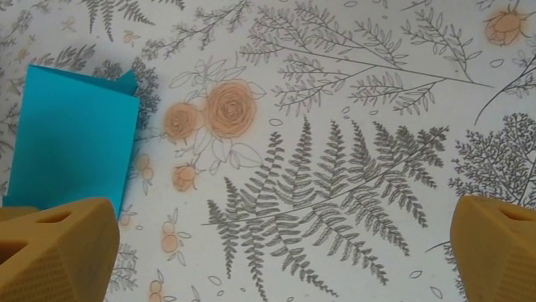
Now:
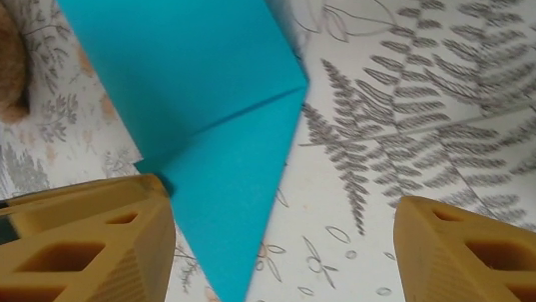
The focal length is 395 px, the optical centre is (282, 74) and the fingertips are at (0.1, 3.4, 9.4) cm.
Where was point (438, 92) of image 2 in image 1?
[277, 198]
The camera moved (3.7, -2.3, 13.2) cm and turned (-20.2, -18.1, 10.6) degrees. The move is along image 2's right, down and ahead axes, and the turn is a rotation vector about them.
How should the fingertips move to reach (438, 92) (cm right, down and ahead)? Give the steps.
Same point in image 1: (277, 198)
Lens distortion: small
With the camera's turn undone = (277, 198) rotated by (20.2, 18.1, -10.6) degrees = (414, 44)
Disparity in y = 44 − 92 = -48 px
Pixels from centre = 44 − 74 = -30 px
Depth = (focal length × move down − pixels from centre × move ahead) / disparity = (395 × (-2.3) − (-30) × 13.2) / (-48) = (-908.5 − (-396)) / (-48) = -512.5 / (-48) = 10.7 cm
Right of the camera = (x − centre x) × depth / focal length = (438 − 282) × 10.7 / 395 = 4.2 cm
Down from the camera = (y − centre y) × depth / focal length = (92 − 74) × 10.7 / 395 = 0.5 cm
Offset = (right, down, depth) − fingertips = (4.2, 0.5, 10.7) − (0.1, 3.4, 9.4) = (4.1, -2.9, 1.3) cm
Would closing now pinch that exact spot? no
